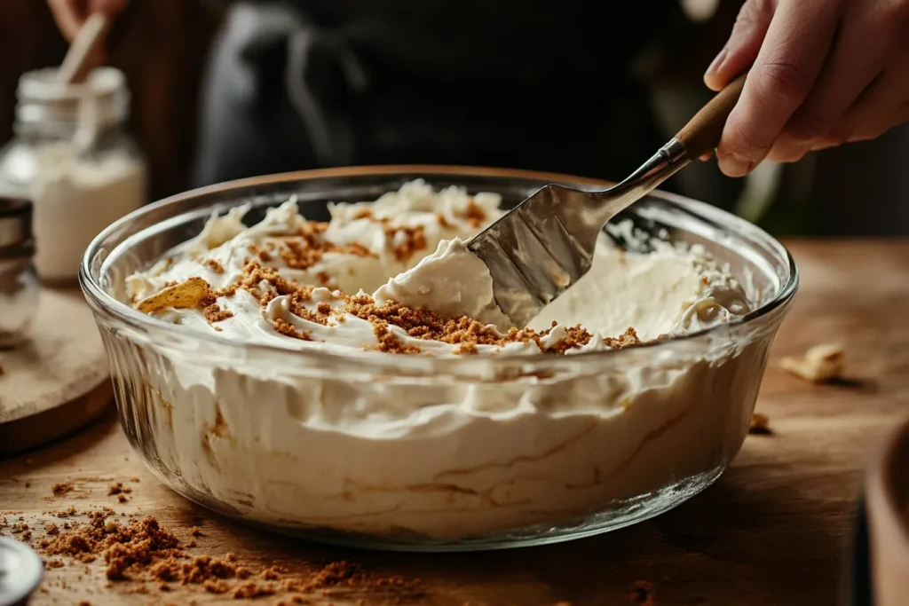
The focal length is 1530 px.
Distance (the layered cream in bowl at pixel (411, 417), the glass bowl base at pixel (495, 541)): 0.054 meters
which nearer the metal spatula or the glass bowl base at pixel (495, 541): the glass bowl base
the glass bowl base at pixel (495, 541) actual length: 0.178 meters
